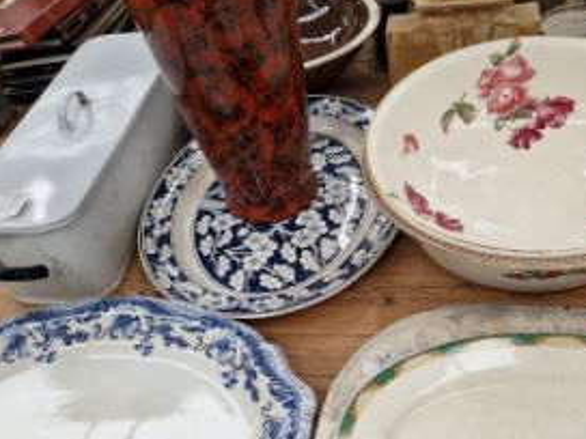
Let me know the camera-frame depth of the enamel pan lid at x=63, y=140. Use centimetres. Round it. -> 99 centimetres
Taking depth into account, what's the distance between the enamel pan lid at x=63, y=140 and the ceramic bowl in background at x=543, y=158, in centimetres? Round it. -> 52 centimetres
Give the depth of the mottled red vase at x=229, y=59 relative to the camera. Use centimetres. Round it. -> 86 centimetres
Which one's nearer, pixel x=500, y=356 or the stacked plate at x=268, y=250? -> pixel x=500, y=356
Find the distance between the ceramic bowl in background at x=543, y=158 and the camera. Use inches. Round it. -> 39 inches
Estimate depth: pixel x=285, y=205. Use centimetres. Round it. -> 103 centimetres
